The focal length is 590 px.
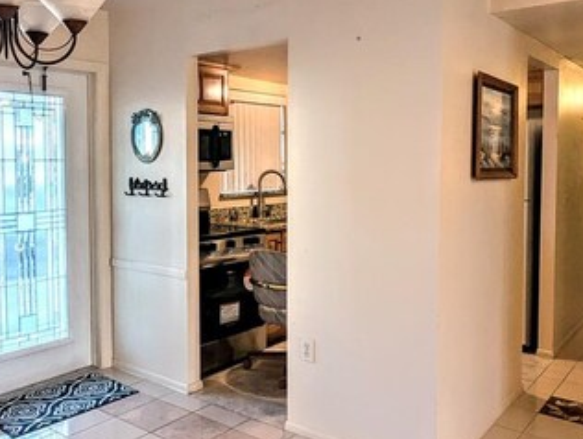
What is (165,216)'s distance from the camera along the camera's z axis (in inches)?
148

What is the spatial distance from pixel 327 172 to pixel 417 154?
51cm

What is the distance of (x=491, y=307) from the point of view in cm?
325

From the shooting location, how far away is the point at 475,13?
9.26 ft

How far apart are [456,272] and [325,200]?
710 mm

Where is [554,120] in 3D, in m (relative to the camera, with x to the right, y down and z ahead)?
(1.86, -0.71, 4.26)

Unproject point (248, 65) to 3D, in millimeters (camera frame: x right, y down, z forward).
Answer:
(-321, -1136, 4295)

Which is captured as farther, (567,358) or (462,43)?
(567,358)

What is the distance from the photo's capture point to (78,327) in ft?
13.4

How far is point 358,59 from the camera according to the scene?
9.21 feet

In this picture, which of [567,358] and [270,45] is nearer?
[270,45]

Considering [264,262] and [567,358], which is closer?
[264,262]

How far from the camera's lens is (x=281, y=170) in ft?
19.0

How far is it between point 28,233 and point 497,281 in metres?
2.87

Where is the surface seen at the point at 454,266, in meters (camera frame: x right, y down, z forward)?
(0.75, 0.21, 2.78)

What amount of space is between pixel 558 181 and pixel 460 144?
1989 mm

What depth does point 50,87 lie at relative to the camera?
3.80 meters

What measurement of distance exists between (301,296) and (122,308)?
1.55 metres

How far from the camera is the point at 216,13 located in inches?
133

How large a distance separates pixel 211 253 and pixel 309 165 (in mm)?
1266

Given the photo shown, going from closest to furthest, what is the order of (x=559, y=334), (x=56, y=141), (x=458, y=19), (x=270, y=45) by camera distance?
(x=458, y=19), (x=270, y=45), (x=56, y=141), (x=559, y=334)

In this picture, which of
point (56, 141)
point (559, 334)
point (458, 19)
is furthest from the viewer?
point (559, 334)

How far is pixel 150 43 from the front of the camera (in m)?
3.73
